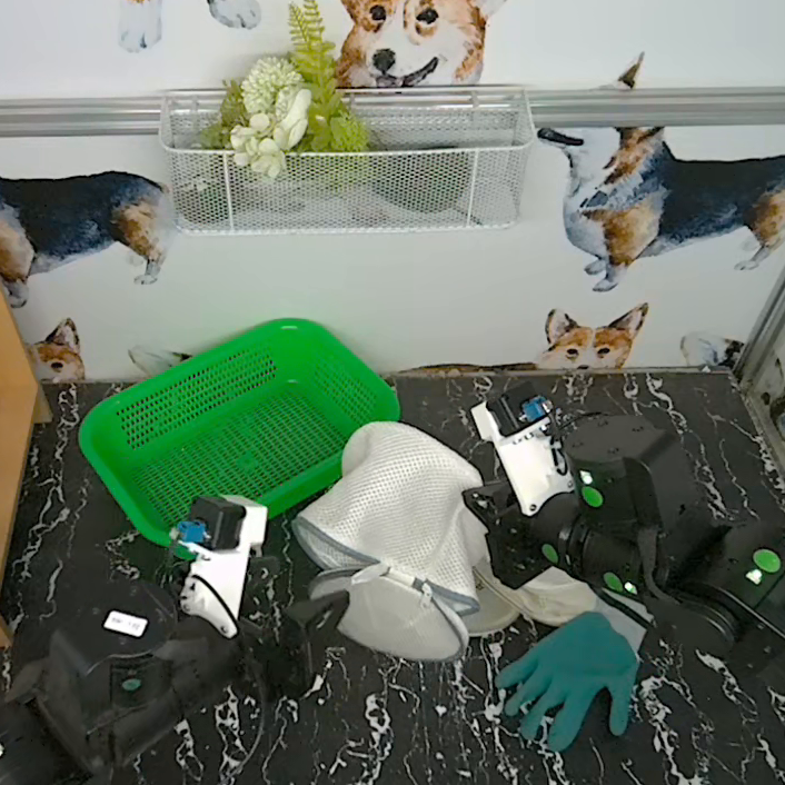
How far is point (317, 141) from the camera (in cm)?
83.2
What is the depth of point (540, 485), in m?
0.621
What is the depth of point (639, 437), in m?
0.520
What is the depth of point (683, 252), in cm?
112.1
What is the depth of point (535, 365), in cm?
128.3
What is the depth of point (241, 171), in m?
0.868
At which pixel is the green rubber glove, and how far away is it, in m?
(586, 654), 0.945 m
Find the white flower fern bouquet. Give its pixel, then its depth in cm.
(300, 102), 79.5 cm
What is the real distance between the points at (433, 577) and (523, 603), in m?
0.283
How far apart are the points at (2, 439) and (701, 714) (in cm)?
90.8
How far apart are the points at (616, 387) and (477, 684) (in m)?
0.534
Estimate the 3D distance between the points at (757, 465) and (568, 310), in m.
0.333
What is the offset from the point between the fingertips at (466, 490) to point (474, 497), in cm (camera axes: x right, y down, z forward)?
0.2, 0.4, -2.5
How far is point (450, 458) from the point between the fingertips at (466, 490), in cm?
3.6
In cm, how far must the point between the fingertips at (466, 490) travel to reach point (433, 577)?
8.4
